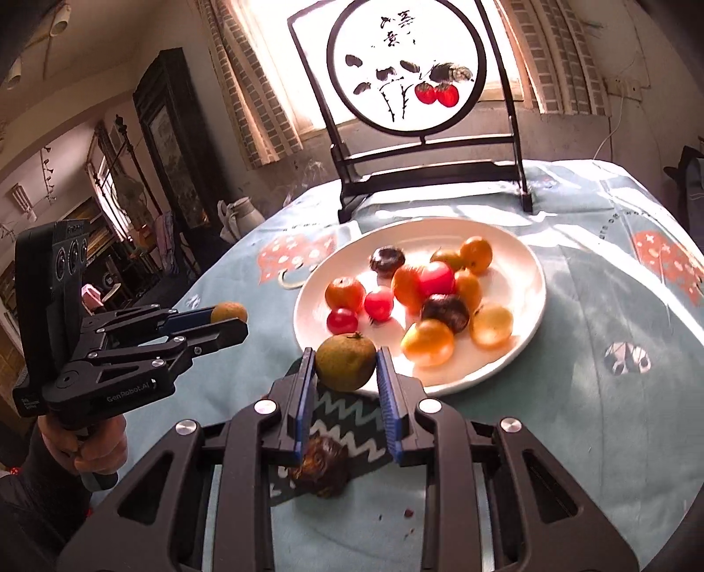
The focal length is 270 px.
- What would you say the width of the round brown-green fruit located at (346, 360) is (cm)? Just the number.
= 2.6
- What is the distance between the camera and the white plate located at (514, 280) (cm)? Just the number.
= 24.0
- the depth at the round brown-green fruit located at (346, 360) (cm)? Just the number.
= 10.7
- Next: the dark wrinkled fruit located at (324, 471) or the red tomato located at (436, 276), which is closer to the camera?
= dark wrinkled fruit
